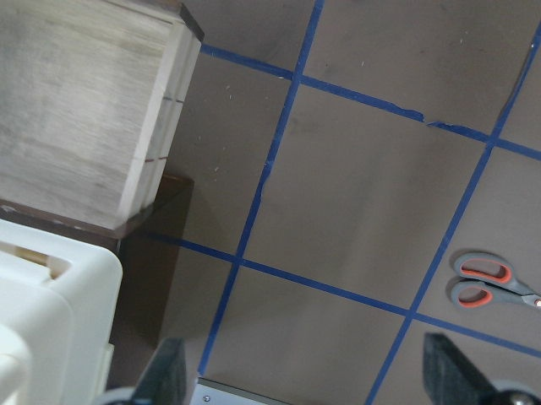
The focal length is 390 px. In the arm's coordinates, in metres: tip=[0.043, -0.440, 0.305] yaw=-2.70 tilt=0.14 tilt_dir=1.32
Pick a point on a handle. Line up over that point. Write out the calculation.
Handle: at (479, 266)
Going straight down, the gripper lands at: (306, 195)
Offset right in the image ≈ 0.215 m
Offset up in the image ≈ -0.096 m
Image right, in the arm's axes = (cos(yaw), sin(yaw)) = (cos(-2.70), sin(-2.70)) = (-0.904, -0.427)
Image up, in the arm's axes = (-sin(yaw), cos(yaw)) = (0.427, -0.904)
Move = offset right * image right + offset up * image up = 0.215 * (-0.904, -0.427) + (-0.096) * (0.427, -0.904) = (-0.235, -0.005) m
Target = tip + move = (0.043, -0.440) + (-0.235, -0.005) = (-0.192, -0.445) m
Distance to move = sqrt((-0.235)^2 + (-0.005)^2) = 0.235 m
Lined up to begin with (within 0.02 m)? 0.235 >= 0.02, so no
